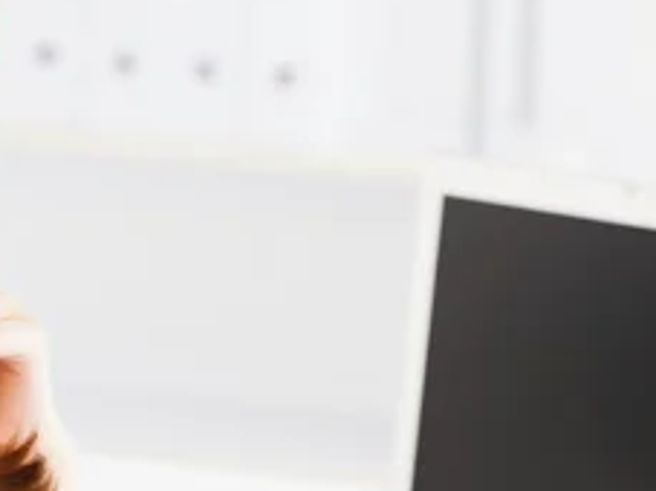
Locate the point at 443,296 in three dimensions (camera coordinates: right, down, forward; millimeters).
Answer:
(84, 37, 2108)

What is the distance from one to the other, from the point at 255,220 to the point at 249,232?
0.02m

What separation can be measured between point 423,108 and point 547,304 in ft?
5.98

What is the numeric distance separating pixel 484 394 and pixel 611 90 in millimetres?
1852

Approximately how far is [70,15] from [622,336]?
1.67 m

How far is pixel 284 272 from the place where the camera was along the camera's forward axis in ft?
13.1

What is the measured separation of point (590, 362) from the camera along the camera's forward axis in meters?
2.04

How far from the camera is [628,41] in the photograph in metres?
3.88

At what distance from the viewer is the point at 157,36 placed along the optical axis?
3.56m

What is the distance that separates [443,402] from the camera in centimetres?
210

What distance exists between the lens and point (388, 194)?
155 inches

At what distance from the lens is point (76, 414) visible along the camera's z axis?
402 centimetres

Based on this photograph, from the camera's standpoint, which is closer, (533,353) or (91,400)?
(533,353)

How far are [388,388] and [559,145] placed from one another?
1.39 feet

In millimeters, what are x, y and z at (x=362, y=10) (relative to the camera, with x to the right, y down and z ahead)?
(46, -312, 3867)

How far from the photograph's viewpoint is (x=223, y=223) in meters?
3.98

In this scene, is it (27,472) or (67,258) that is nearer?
(27,472)

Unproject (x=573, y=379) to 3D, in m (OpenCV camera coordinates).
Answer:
(0.17, 0.09, 2.04)

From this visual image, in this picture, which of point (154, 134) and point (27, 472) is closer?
point (27, 472)

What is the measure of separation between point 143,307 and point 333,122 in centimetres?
57

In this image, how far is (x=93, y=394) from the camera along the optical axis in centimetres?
405
